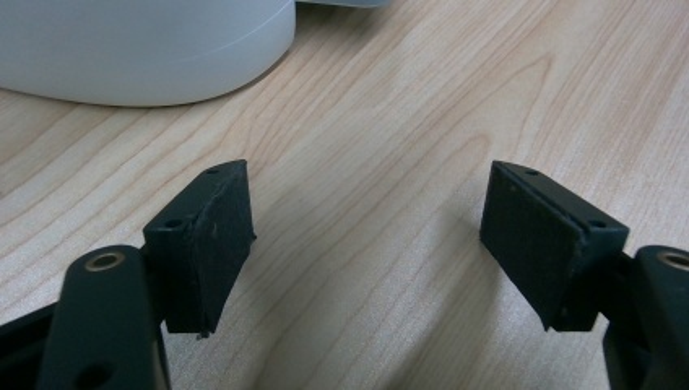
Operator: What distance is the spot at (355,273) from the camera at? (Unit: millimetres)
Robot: The distance between the lens and the spot at (355,273) is 100 millimetres.
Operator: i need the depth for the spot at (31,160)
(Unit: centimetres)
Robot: The spot at (31,160) has a depth from the camera of 11.5 centimetres.
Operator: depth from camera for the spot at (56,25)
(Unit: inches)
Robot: The distance from the camera to the spot at (56,25) is 3.7 inches.
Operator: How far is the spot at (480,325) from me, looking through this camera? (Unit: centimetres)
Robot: Along the camera's viewing axis, the spot at (480,325) is 9.4 centimetres out.
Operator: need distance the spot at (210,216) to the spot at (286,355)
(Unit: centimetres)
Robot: The spot at (286,355) lies at a distance from the spot at (210,216) of about 4.3 centimetres.
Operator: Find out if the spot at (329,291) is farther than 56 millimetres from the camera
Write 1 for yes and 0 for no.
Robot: 1
